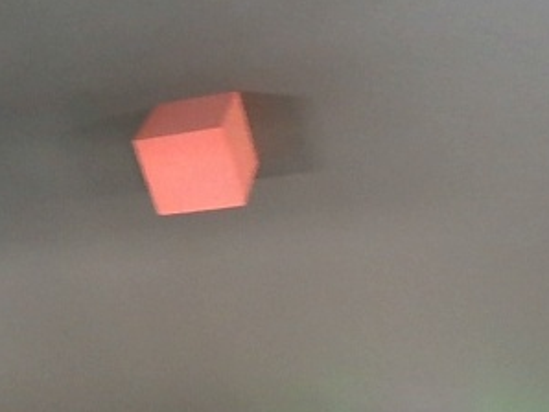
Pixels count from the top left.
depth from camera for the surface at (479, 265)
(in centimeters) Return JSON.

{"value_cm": 55.7}

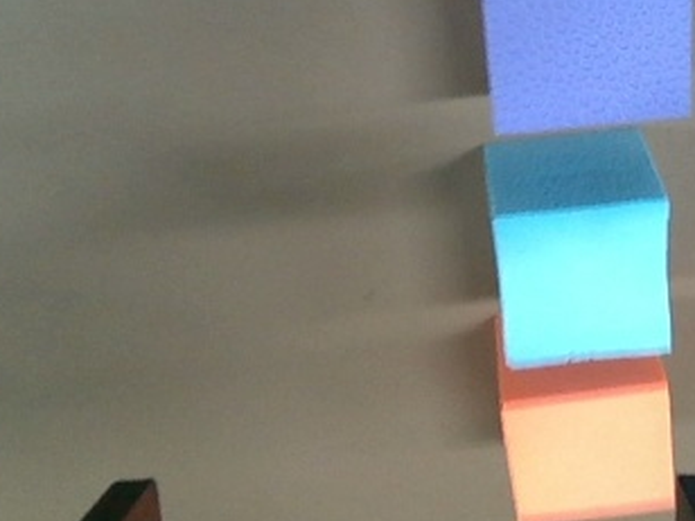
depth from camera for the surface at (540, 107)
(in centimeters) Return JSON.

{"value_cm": 25.2}

